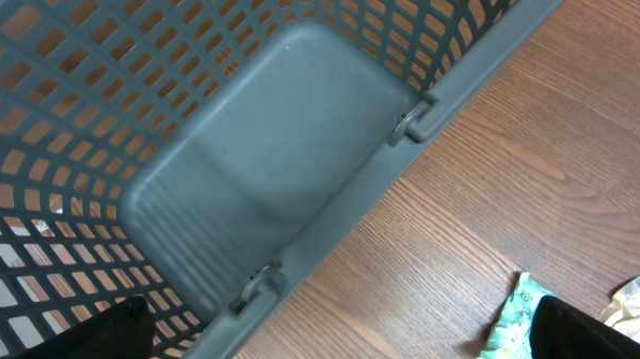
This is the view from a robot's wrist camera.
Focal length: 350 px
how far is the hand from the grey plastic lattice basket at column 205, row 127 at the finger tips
About 0.403 metres.
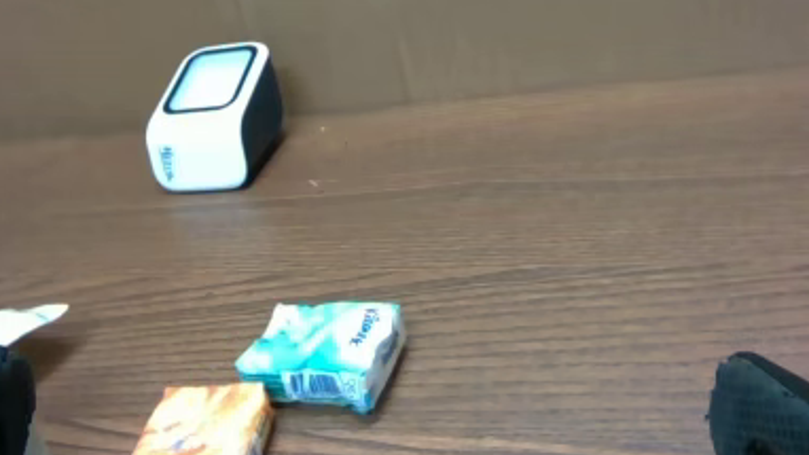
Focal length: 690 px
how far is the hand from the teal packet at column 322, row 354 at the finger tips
About 0.242 metres.
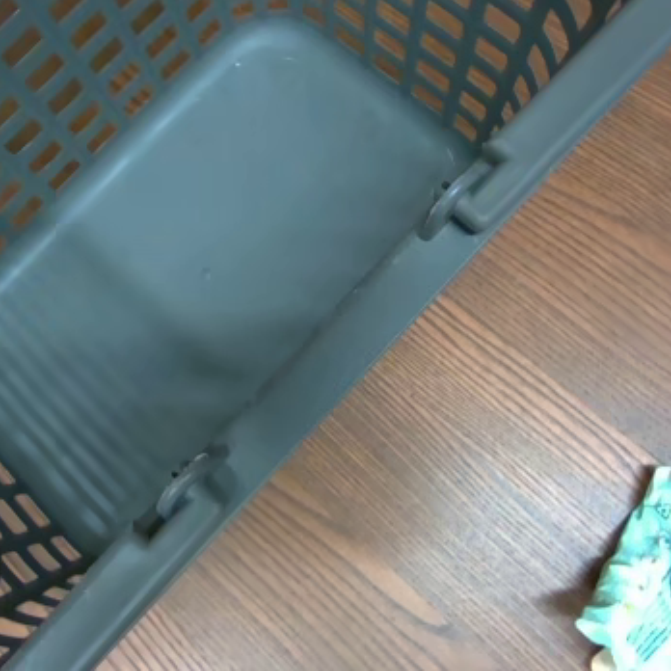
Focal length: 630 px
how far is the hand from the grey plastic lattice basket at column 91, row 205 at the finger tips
About 0.404 metres.
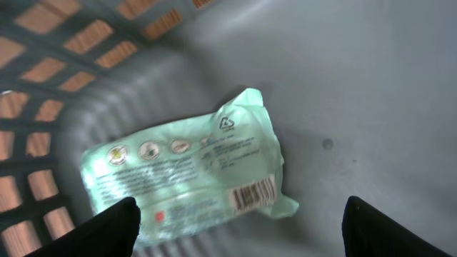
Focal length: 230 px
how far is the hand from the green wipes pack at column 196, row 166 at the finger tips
About 0.056 metres.
